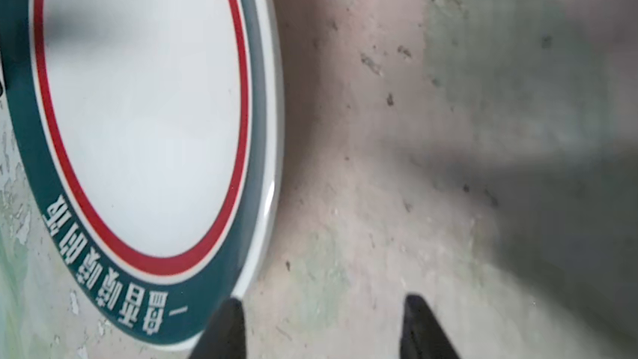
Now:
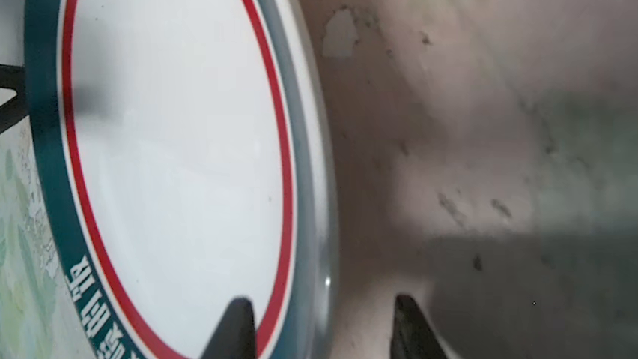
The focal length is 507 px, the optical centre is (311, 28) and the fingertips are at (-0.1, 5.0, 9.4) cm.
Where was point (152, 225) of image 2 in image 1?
[126, 148]
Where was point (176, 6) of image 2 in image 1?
out of view
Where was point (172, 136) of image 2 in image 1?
[143, 60]
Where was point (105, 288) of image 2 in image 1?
[81, 220]
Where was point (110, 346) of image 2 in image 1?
[88, 268]
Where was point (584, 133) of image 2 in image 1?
out of view
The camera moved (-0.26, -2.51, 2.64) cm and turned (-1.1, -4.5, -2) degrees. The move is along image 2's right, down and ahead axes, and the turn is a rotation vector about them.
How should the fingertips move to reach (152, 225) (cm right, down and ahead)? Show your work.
Match in image 1: (126, 148)
Lens distortion: small
With the camera's turn undone = (126, 148) rotated by (1.1, 4.5, 2) degrees = (167, 129)
Parallax in y = 129 − 225 = -96 px
Pixels from centre = 129 − 28 = 101 px
Depth = (focal length × move down − pixels from centre × move ahead) ÷ parallax = (507 × (-2.51) − 101 × 2.64) ÷ (-96) = (-1272.57 − 266.64) ÷ (-96) = -1539.21 ÷ (-96) = 16.0 cm
Right of the camera ≈ -5.0 cm
Down from the camera ≈ 5.8 cm
Offset = (right, down, depth) − fingertips = (-5.0, 5.8, 16.0) − (-0.1, 5.0, 9.4) = (-4.9, 0.8, 6.6) cm
Between the fingers? no
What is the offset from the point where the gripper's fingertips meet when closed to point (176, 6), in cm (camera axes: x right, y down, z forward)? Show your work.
Match in image 1: out of view, so can't triangulate
Depth by eye ≈ 14.2 cm
Right of the camera = (x − centre x) × depth ÷ focal length = (176 − 311) × 14.2 ÷ 507 = -3.8 cm
Down from the camera = (y − centre y) × depth ÷ focal length = (6 − 28) × 14.2 ÷ 507 = -0.6 cm
Offset = (right, down, depth) − fingertips = (-3.8, -0.6, 14.2) − (-0.1, 5.0, 9.4) = (-3.7, -5.6, 4.8) cm
Between the fingers? no
